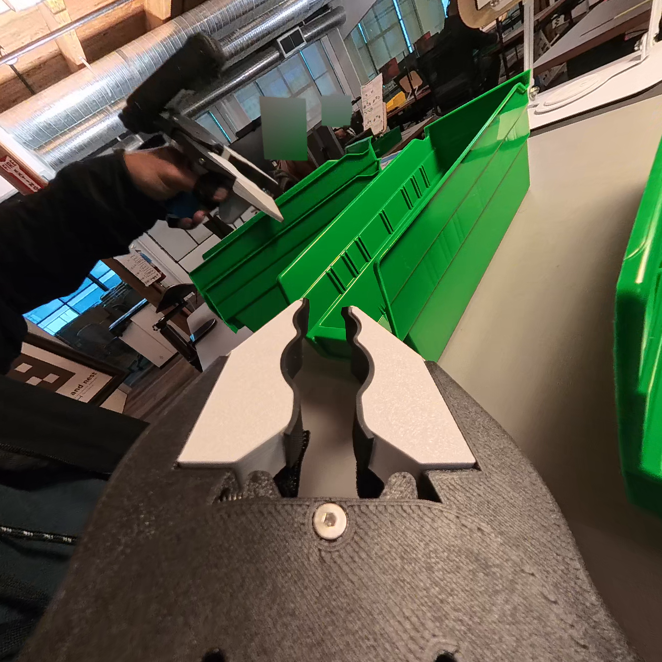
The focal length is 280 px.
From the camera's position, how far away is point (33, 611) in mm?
169

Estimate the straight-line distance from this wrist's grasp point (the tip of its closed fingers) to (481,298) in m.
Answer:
0.14

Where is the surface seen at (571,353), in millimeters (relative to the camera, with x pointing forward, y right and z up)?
(157, 136, -13)

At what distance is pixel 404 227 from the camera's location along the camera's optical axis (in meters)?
0.15

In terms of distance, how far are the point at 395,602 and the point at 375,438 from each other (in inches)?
1.24

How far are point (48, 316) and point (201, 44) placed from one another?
6043mm

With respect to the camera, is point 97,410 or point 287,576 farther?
point 97,410

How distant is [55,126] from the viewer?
11.183ft

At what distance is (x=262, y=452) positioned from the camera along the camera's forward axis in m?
0.07

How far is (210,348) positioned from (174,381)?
310.0 cm

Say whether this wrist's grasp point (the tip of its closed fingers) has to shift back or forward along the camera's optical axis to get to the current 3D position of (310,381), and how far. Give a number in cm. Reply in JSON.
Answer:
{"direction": "forward", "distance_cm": 12.0}

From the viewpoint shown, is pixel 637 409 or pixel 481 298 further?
pixel 481 298

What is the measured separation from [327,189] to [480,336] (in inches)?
9.98

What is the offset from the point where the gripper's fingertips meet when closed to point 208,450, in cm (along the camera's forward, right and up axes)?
(-8.7, -2.8, -4.3)

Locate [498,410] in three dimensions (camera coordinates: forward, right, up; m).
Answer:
(0.157, 0.095, -0.045)

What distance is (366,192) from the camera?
0.27 m

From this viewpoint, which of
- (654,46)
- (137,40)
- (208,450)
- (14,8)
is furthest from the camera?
(137,40)

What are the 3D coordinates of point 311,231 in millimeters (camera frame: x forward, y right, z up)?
(353, -24, 126)

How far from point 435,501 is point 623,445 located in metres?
0.06

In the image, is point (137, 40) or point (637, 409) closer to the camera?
point (637, 409)

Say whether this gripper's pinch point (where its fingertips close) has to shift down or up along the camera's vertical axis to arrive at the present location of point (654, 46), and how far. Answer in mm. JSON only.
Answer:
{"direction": "up", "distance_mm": 365}

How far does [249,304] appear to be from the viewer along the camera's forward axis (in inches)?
13.74

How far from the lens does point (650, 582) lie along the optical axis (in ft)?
0.30

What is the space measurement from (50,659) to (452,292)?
0.22 m

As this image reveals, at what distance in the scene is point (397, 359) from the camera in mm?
96

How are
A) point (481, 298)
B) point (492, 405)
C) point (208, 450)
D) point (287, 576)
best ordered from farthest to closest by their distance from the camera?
point (481, 298), point (492, 405), point (208, 450), point (287, 576)

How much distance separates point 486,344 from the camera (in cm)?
19.3
